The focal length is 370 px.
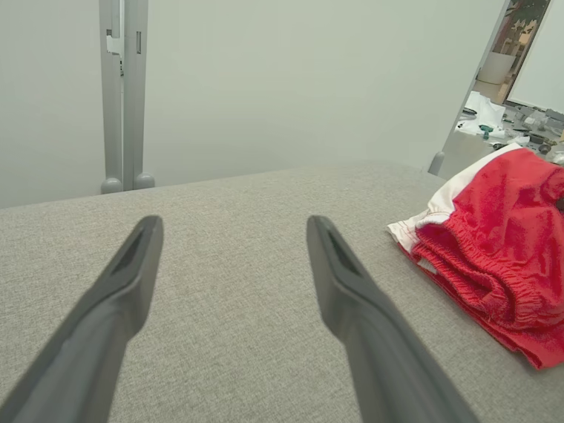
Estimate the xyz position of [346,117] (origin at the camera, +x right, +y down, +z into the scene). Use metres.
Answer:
(0.162, -0.244, 0.975)

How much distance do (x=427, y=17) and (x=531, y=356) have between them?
36.35 inches

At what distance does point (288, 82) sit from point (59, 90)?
1.551ft

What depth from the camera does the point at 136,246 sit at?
0.086 metres

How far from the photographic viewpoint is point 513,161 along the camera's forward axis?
367mm

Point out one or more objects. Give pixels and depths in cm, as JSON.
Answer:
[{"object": "shorts", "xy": [522, 264], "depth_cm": 31.9}]

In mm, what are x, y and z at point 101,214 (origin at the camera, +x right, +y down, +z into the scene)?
(-176, 3, 333)

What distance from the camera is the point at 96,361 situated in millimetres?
61

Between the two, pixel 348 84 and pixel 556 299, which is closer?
pixel 556 299

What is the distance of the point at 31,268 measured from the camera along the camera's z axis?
245 mm

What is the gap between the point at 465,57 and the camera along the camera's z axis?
3.777 feet

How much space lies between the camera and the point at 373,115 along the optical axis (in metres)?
1.035

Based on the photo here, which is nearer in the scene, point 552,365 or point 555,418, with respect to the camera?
point 555,418

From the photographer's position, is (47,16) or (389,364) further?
(47,16)

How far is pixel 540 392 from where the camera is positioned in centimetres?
27.4

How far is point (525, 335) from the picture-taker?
303 mm

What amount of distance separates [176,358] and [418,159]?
1.199 metres
